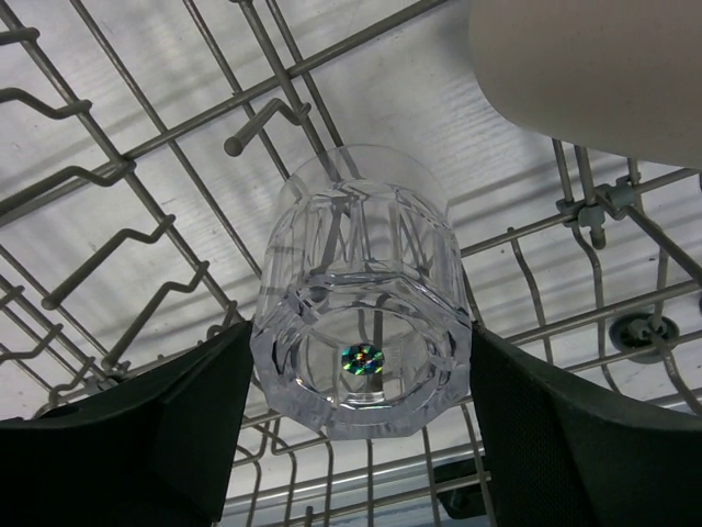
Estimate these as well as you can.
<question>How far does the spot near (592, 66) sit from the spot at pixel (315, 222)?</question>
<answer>about 3 in</answer>
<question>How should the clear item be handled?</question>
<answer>Grip it gently but securely so it doesn't slip or break.</answer>
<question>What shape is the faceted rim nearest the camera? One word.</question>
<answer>Octagonal</answer>
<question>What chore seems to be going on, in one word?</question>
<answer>Dishwashing</answer>
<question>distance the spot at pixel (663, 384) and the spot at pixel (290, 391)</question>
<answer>about 12 in</answer>
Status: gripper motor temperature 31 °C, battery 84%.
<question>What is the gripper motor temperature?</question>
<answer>31 °C</answer>
